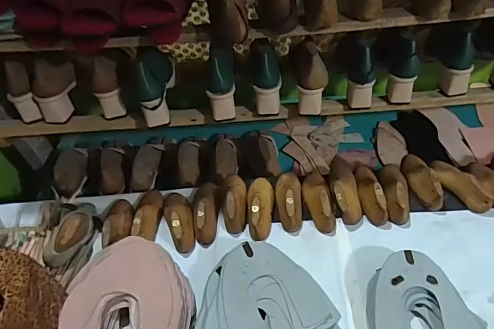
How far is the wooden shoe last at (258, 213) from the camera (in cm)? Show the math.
Opposite edges: (260, 177), (260, 240)
True span: about 12.2 cm
Apparent span = 240 - 177 = 63 px
Focal length: about 390 px
Distance = focal length * true span / apparent span = 390 * 12.2 / 63 = 75.5 cm
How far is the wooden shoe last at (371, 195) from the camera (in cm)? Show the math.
Opposite edges: (362, 165), (379, 226)
True span: about 12.3 cm
Apparent span = sqrt((379 - 362)^2 + (226 - 165)^2) = 63 px
Distance = focal length * true span / apparent span = 390 * 12.3 / 63 = 76.1 cm
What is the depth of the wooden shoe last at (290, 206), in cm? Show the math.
Opposite edges: (287, 172), (289, 233)
True span: about 11.8 cm
Apparent span = sqrt((289 - 287)^2 + (233 - 172)^2) = 61 px
Distance = focal length * true span / apparent span = 390 * 11.8 / 61 = 75.4 cm
